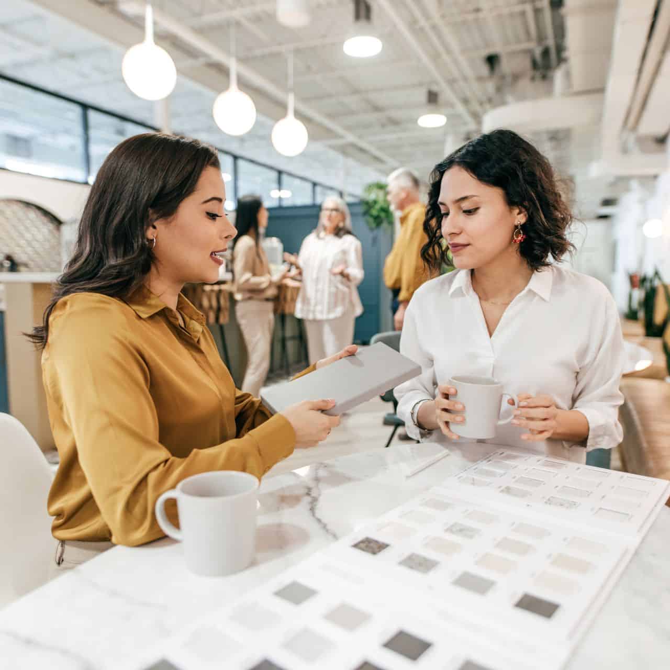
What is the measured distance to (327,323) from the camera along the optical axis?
14.2 feet

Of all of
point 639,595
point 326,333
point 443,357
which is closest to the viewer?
point 639,595

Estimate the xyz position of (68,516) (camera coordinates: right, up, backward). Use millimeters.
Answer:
(-461, -314, -954)

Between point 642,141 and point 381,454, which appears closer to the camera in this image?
point 381,454

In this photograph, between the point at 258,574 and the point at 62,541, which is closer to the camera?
the point at 258,574

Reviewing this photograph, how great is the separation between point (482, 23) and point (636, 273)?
6.26 meters

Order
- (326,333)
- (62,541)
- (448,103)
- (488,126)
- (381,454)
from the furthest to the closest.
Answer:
(448,103), (488,126), (326,333), (381,454), (62,541)

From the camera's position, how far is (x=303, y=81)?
8.12 meters

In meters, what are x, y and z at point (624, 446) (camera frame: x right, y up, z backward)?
(1.46, -0.56, -2.78)

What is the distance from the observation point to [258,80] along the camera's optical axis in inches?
262

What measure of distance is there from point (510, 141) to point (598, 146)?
9141mm

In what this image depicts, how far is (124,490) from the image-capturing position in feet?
2.48

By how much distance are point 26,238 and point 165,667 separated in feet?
25.4

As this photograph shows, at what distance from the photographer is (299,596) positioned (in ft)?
1.99

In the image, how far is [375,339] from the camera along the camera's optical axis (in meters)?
2.47

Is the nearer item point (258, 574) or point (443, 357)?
point (258, 574)

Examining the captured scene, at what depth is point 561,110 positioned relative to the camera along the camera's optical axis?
20.7ft

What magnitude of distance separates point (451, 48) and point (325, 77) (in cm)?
221

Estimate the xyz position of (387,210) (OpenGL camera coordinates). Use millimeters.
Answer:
(696, 1667, -7355)

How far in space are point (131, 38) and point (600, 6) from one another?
14.6 feet

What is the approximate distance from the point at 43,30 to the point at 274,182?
31.1 ft

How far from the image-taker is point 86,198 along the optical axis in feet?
3.58

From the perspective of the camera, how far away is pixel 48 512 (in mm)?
981
